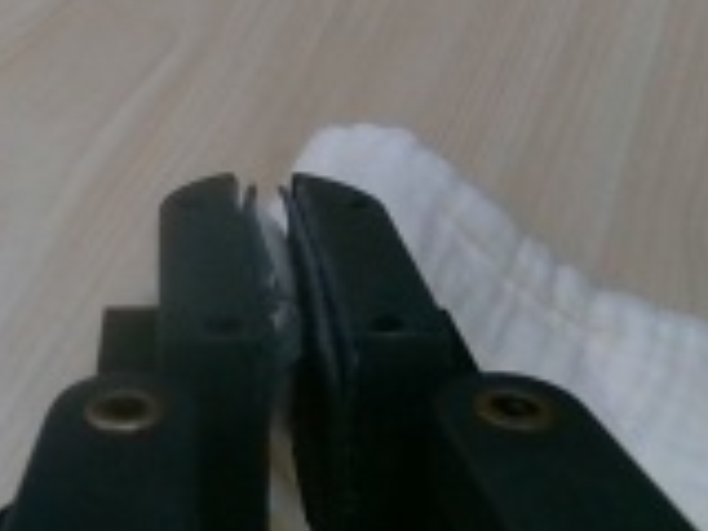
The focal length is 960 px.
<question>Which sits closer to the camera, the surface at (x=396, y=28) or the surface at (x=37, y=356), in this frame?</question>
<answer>The surface at (x=37, y=356)</answer>
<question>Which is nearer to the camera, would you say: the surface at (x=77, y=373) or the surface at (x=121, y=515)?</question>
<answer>The surface at (x=121, y=515)</answer>
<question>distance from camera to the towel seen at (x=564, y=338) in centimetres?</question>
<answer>~22.7 centimeters</answer>
